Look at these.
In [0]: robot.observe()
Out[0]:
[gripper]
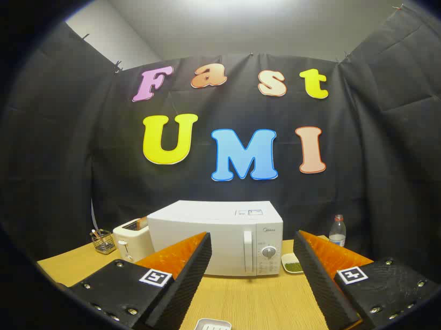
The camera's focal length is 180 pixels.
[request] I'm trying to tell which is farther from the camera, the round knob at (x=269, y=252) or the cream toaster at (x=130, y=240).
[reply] cream toaster
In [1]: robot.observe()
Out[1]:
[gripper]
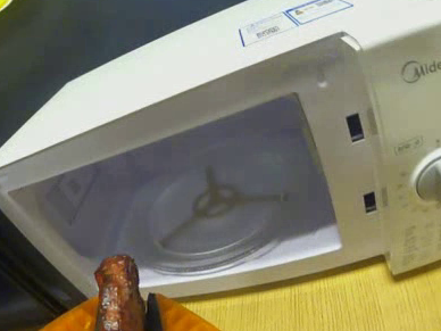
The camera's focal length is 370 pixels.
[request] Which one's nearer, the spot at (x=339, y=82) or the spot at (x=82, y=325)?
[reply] spot at (x=82, y=325)
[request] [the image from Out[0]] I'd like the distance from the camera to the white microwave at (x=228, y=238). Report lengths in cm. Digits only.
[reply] 42.0
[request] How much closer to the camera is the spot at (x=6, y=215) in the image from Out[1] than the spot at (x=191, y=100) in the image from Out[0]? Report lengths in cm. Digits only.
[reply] 67.3
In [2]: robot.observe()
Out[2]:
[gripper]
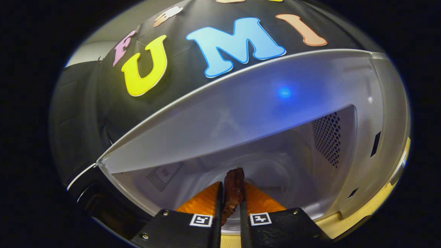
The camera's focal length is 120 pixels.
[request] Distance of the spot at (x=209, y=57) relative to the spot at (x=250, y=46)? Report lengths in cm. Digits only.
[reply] 16.4
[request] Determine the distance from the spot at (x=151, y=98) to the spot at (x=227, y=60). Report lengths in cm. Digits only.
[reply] 35.3
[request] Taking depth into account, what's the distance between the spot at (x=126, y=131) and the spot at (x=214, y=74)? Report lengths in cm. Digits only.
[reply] 54.5
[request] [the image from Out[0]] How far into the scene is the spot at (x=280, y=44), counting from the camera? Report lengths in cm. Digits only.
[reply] 146.7
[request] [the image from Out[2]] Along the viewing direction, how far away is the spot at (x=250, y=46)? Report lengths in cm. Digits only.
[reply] 37.6
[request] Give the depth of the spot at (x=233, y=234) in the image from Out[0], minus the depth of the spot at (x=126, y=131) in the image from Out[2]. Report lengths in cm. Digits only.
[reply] -10.4
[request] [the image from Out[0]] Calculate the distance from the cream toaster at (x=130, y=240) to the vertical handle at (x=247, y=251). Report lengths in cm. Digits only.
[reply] 37.8
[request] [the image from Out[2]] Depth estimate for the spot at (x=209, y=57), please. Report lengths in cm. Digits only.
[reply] 40.9
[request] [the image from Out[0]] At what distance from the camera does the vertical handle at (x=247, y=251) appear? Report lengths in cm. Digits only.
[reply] 40.6
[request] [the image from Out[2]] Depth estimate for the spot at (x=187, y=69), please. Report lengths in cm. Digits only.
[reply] 42.9
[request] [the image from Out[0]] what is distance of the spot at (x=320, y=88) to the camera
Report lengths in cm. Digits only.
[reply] 87.4
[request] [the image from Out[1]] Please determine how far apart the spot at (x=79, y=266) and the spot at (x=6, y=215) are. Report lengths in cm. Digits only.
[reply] 9.8
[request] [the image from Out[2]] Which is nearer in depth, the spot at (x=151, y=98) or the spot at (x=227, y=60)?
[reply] spot at (x=227, y=60)
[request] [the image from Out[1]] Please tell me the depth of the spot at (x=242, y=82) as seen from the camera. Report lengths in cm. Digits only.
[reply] 20.4
